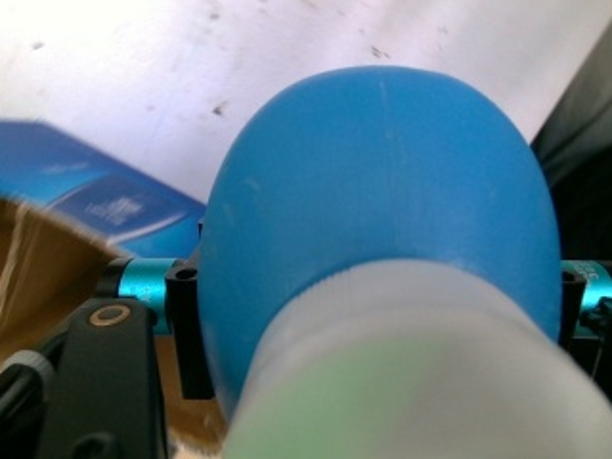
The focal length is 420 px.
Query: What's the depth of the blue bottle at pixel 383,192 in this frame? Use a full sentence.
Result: The blue bottle at pixel 383,192 sits 8.0 cm from the camera.
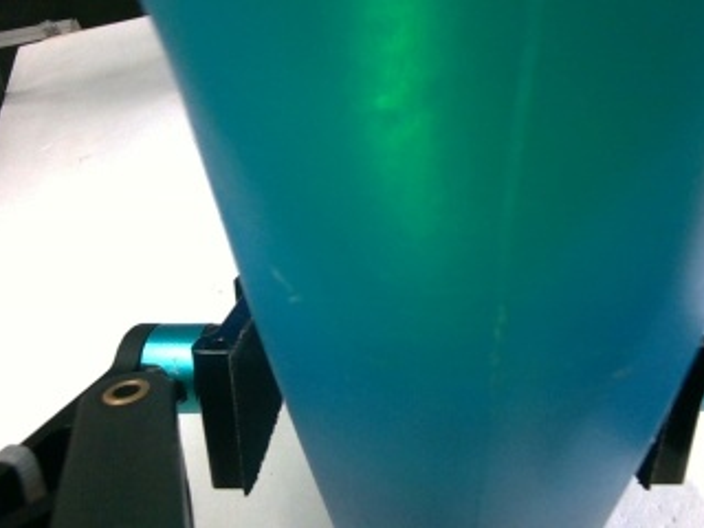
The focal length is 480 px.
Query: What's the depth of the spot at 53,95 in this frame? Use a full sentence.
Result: The spot at 53,95 sits 39.5 cm from the camera.
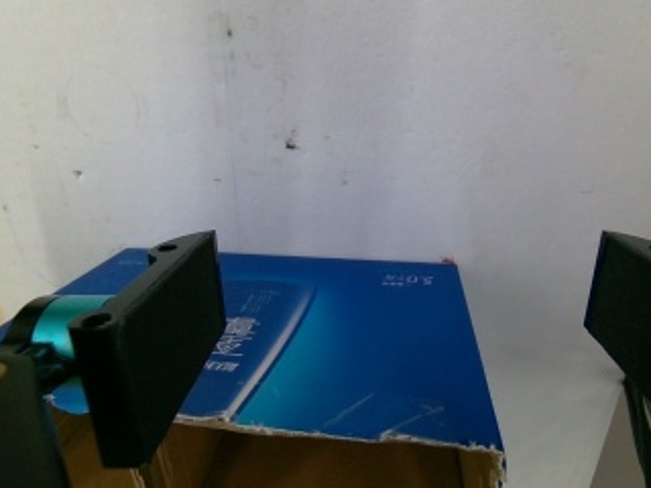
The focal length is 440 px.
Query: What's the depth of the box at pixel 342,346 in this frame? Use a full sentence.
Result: The box at pixel 342,346 sits 22.2 cm from the camera.
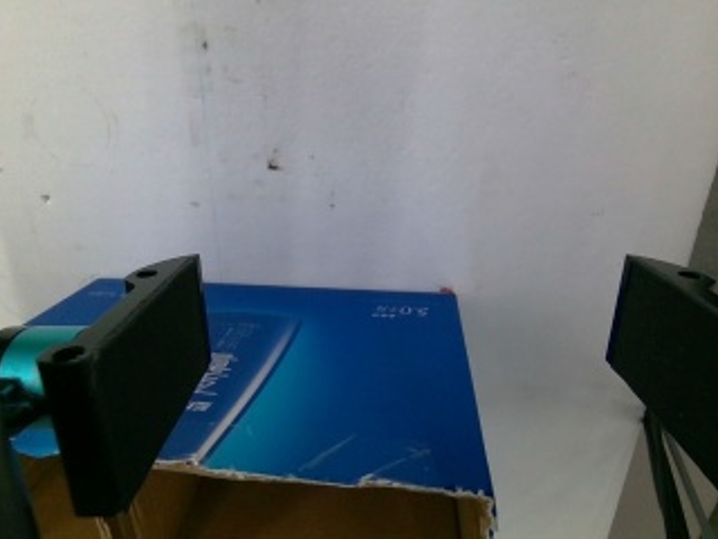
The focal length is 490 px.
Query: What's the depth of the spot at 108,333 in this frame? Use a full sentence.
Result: The spot at 108,333 sits 7.1 cm from the camera.
